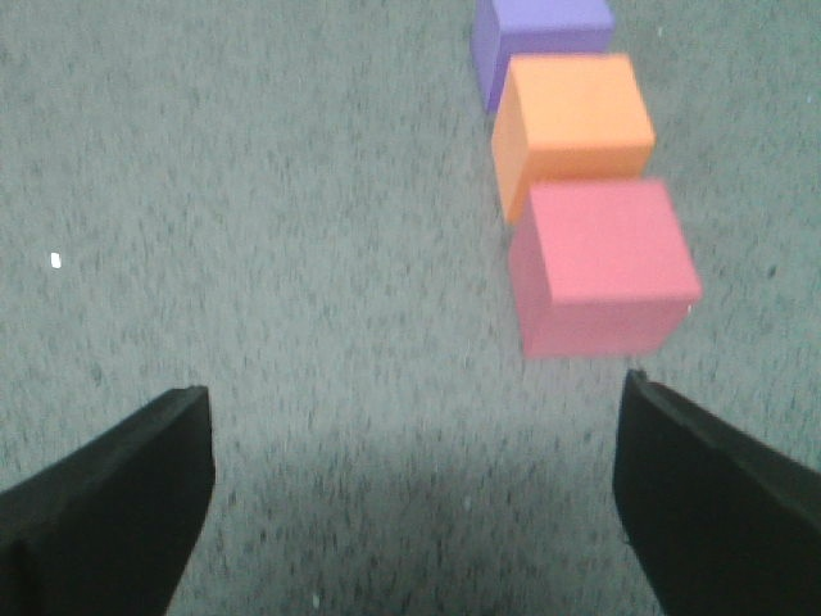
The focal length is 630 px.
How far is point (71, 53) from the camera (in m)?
0.39
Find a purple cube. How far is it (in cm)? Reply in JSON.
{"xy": [508, 26], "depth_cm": 32.3}
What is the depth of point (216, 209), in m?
0.33
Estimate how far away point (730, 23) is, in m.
0.42
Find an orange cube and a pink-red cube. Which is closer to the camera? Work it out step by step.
Orange cube: pixel (571, 121), depth ≈ 28.6 cm
Pink-red cube: pixel (603, 272), depth ≈ 24.8 cm
Comparison: 24.8 < 28.6
Closer: pink-red cube
